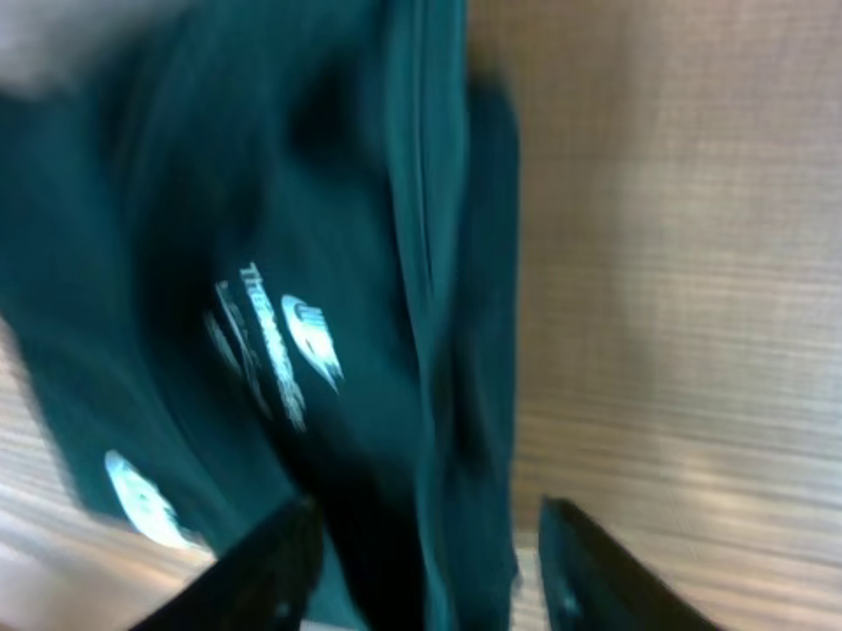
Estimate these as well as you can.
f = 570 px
how far left or right do the fingers have to go to be in line with the fabric at (237, 207)
[mm] Positive means right.
=> -51
How far must I push the gripper forward so the fingertips line up with the fabric at (237, 207) in mm?
=> 75
Figure out if the end effector must move up or down in its own image frame to point at the fabric at (237, 207).
=> up
